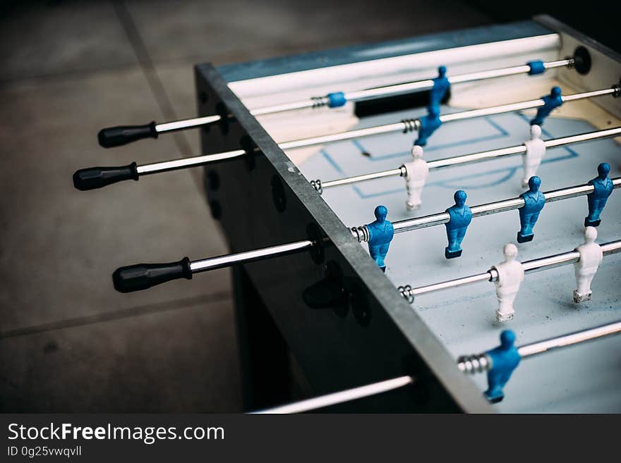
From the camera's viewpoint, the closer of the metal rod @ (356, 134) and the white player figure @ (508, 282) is the white player figure.
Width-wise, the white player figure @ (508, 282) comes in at 0.1 ft.
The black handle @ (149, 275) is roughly 0.1 ft across.
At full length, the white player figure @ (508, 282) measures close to 0.4 ft.
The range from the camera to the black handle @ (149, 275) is 5.0 ft.
